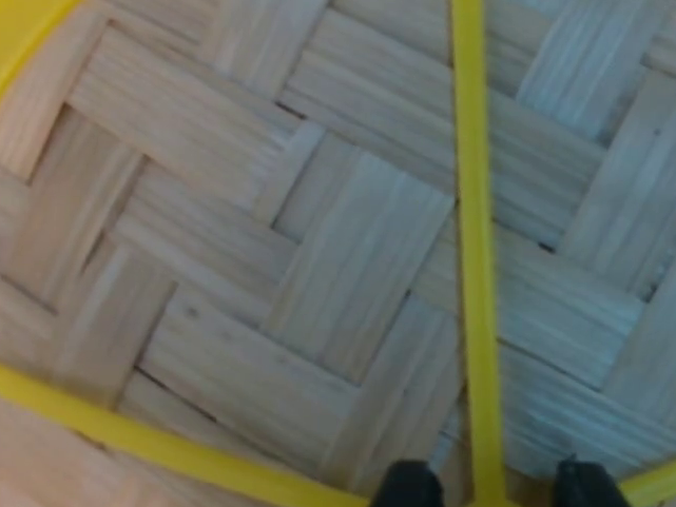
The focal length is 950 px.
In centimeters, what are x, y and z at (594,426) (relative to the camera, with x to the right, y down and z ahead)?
(3.2, 2.2, 11.5)

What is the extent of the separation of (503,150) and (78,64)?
0.057m

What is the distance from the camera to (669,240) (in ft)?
0.384

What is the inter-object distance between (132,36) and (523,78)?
0.052 meters

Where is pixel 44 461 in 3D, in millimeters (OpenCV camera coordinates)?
(-40, 29, 136)

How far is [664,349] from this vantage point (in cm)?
11.5

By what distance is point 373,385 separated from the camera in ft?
0.396

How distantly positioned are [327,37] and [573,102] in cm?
3.3

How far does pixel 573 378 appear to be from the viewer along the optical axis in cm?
11.5

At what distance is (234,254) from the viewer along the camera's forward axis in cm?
12.6

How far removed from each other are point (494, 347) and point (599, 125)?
0.031m

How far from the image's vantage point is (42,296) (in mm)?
136

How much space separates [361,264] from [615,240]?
32mm

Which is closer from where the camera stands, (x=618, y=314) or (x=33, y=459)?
(x=618, y=314)

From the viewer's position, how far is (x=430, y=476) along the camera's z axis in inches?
4.33

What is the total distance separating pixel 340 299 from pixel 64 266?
0.039 meters

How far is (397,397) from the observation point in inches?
4.71

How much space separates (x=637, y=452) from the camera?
0.375 feet

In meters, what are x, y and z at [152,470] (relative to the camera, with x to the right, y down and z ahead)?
(-0.024, 0.029, 0.129)
